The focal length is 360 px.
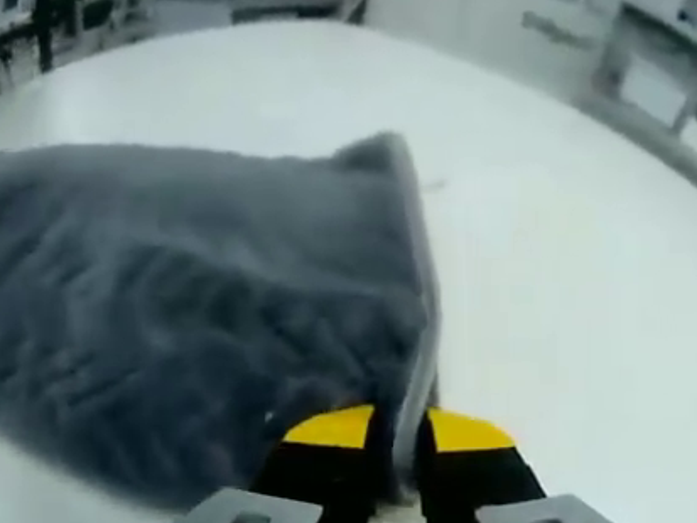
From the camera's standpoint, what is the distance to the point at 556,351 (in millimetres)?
164

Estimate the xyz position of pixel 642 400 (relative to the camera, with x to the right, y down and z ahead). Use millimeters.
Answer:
(163, 83, 142)

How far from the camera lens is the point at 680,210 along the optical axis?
35.5 centimetres

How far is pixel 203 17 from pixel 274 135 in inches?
88.10

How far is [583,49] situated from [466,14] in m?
0.83

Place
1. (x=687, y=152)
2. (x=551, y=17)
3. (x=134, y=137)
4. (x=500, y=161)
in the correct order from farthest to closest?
(x=551, y=17)
(x=687, y=152)
(x=500, y=161)
(x=134, y=137)

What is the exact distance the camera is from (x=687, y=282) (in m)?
0.23

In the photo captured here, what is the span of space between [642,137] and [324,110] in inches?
89.02

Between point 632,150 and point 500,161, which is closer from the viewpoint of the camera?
point 500,161

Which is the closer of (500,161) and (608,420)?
(608,420)

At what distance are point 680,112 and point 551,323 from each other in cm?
207.0

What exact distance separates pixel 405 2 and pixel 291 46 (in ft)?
7.07

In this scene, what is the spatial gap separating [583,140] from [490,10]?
2102 millimetres

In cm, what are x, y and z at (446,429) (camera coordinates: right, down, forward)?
(2.6, 4.7, 9.0)

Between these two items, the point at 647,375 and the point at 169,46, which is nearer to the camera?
the point at 647,375

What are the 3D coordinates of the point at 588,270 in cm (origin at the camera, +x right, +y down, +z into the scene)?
(17.0, 0.8, 21.6)

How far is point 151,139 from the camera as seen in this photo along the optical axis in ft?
0.86

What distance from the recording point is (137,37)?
2.45 metres

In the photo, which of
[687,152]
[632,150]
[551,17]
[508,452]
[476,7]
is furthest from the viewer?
[476,7]

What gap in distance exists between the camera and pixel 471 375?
0.15m

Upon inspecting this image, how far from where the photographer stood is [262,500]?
0.200 ft

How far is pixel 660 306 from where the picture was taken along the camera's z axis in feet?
0.65

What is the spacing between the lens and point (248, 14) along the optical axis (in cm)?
174.0
